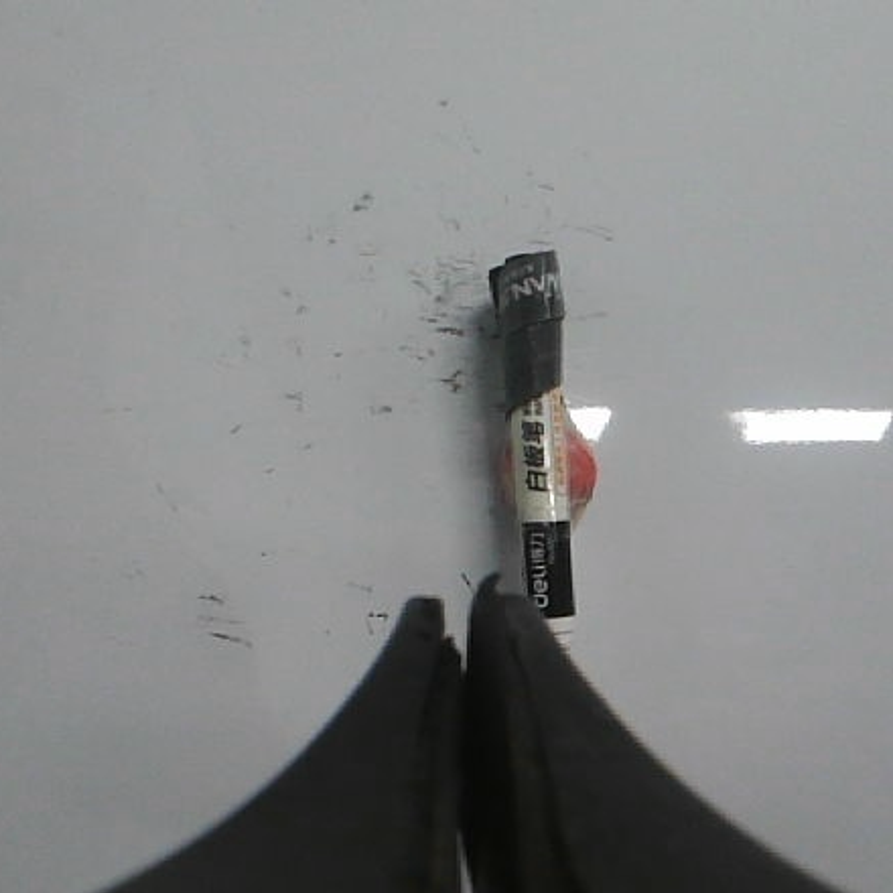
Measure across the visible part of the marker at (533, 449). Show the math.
True size ≈ 1.6 cm
Endpoints: (512, 452), (567, 446)
Apparent size = √((567 - 512)² + (452 - 446)²) = 55 px
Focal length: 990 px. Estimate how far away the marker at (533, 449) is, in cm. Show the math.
Distance = focal length × true size / apparent size = 990 × 1.6 / 55 = 28.8 cm
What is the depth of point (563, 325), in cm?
31.8
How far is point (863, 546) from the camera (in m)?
0.313
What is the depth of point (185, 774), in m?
0.310
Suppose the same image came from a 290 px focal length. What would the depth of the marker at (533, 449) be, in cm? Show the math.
Distance = focal length × true size / apparent size = 290 × 1.6 / 55 = 8.4 cm
